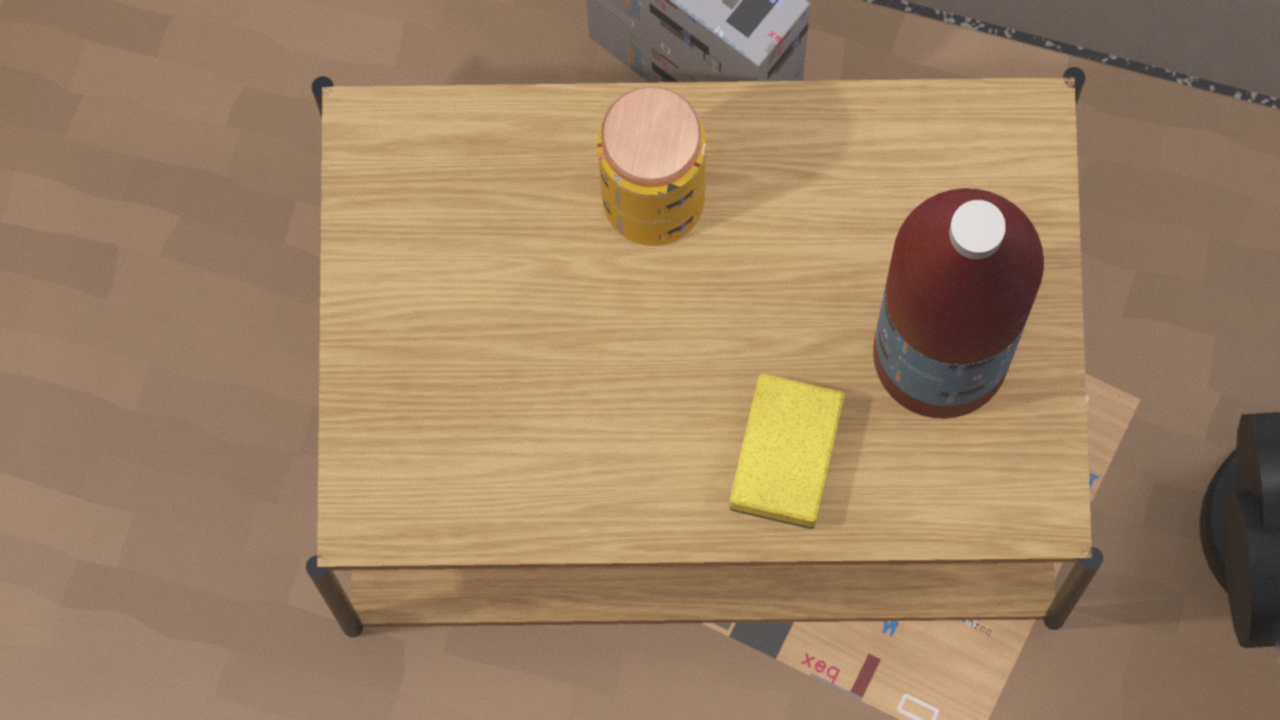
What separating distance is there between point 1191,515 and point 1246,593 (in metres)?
0.193

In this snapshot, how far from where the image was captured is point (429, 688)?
257.1cm

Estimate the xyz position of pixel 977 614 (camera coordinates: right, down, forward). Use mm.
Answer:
(234, 177, 2562)

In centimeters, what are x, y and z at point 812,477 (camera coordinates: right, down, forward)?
(10.8, 7.4, 231.4)

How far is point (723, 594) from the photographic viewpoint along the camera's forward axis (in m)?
2.567

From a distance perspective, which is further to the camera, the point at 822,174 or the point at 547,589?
the point at 547,589

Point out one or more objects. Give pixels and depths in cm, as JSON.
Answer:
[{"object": "sponge", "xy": [786, 451], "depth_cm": 231.8}, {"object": "jar", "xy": [652, 165], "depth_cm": 223.7}]

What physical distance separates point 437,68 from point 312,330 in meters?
0.213

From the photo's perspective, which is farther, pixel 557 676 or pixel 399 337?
pixel 557 676

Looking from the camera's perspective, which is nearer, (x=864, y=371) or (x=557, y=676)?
(x=864, y=371)

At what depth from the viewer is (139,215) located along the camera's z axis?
265.0 cm

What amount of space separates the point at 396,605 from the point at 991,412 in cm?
47.0

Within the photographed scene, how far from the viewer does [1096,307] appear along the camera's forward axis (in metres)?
2.625

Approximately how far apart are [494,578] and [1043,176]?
0.489 metres

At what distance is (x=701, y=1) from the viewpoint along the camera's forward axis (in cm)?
244.1

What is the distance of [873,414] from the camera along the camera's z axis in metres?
2.353

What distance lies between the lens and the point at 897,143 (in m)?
2.393

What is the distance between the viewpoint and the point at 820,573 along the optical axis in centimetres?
256.9
